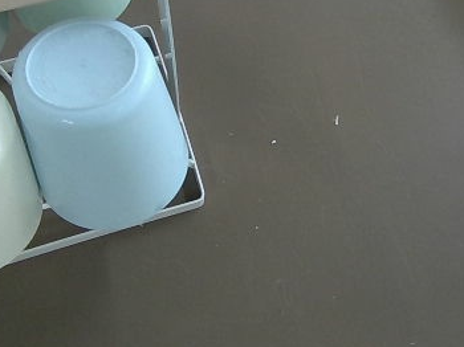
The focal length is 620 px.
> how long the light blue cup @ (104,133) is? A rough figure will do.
~4 inches.
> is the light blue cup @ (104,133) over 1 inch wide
Yes.
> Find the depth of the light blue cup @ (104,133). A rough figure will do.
~10 inches.
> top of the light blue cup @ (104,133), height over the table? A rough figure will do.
~6 inches.
